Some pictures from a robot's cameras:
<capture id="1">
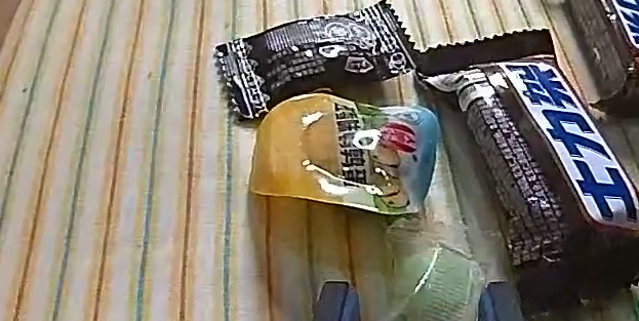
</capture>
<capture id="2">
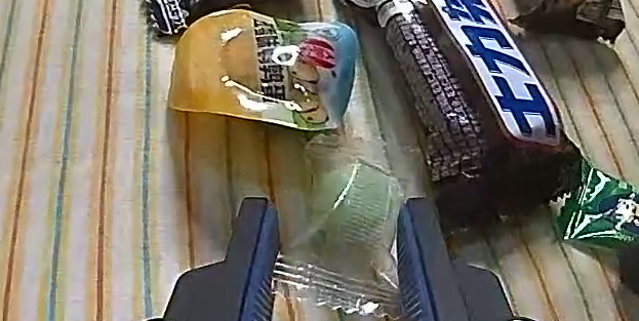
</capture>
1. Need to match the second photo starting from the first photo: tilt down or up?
down
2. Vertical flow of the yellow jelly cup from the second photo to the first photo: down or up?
down
